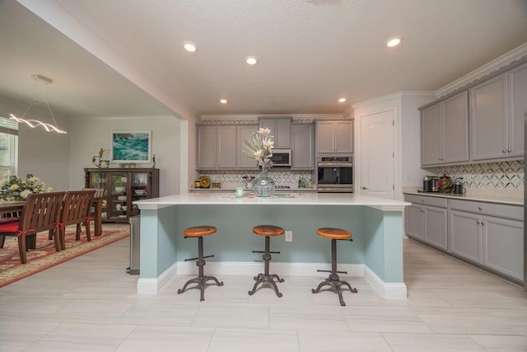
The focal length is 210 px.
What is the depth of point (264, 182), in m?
2.332
